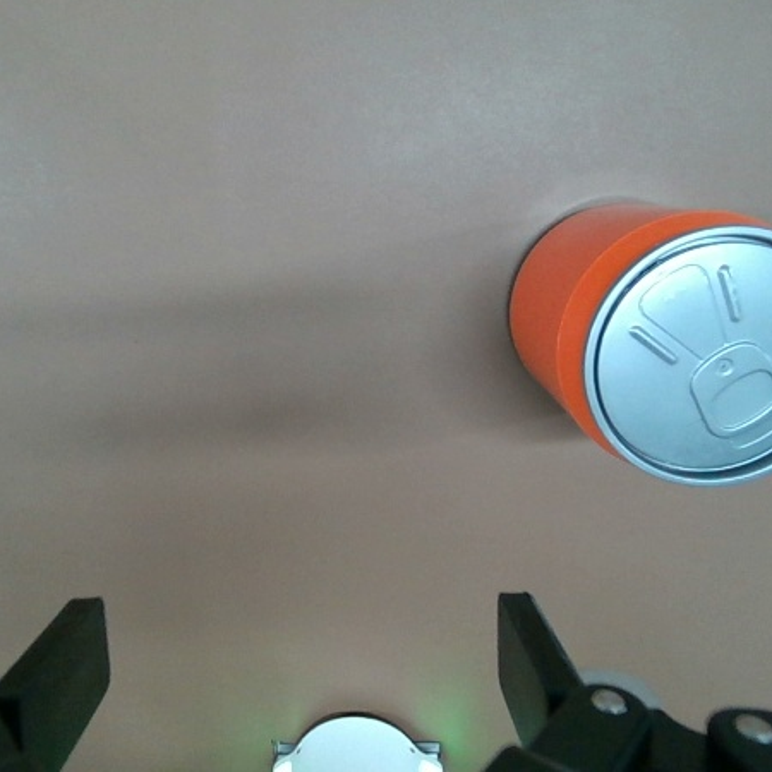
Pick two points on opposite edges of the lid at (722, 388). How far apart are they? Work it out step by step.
True size ≈ 16.3 cm
Edge pixels: (722, 227), (722, 482)
Size in pixels = 482 − 227 = 255 px
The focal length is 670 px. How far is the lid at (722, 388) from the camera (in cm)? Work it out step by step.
Depth = focal length × true size / size in pixels = 670 × 16.3 / 255 = 42.8 cm
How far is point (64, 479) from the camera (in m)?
0.68
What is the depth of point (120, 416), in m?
0.66
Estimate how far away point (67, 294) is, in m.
0.63
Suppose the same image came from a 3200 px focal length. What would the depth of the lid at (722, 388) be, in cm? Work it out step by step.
Depth = focal length × true size / size in pixels = 3200 × 16.3 / 255 = 204.5 cm
